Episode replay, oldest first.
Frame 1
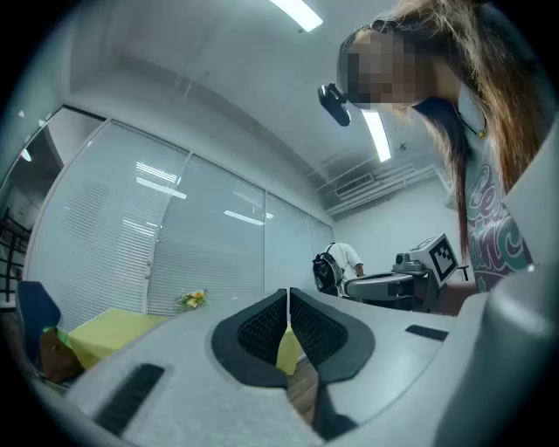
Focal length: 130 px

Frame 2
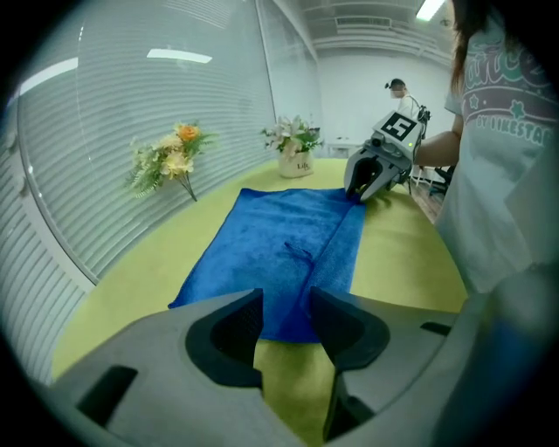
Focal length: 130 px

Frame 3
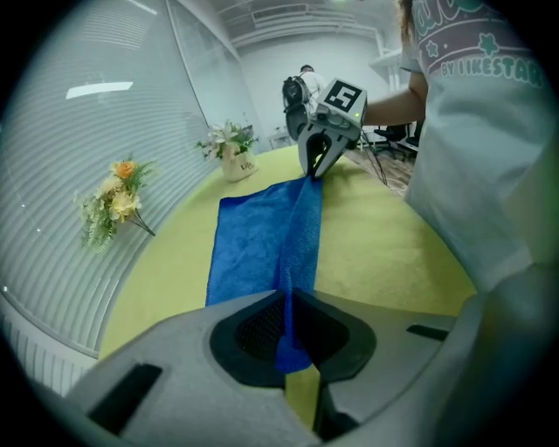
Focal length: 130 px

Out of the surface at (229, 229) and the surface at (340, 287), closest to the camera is the surface at (340, 287).
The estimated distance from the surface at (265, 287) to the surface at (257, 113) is 2.9m.
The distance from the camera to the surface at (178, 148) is 0.4m.
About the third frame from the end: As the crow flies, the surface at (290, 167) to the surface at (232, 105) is 1.6m.
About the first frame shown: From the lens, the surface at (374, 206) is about 2.8m away.
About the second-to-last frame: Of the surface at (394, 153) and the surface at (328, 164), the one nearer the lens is the surface at (394, 153).
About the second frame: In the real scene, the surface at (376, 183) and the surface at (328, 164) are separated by 0.4m, point to point.
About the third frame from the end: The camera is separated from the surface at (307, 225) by 2.5m.
